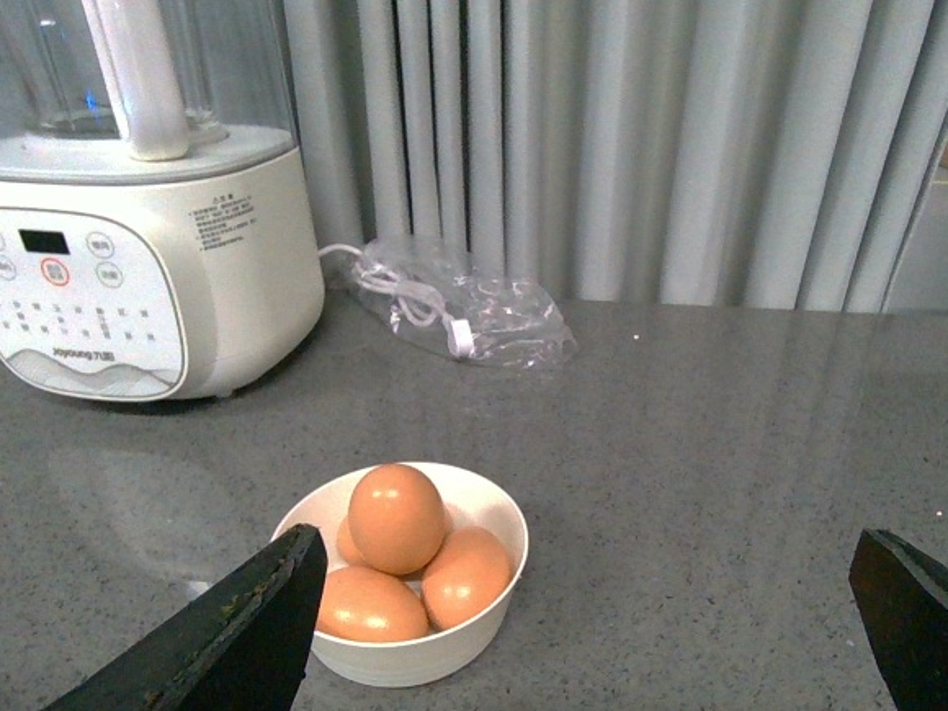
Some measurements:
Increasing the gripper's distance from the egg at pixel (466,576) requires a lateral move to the right.
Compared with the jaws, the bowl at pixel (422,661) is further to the left in the image.
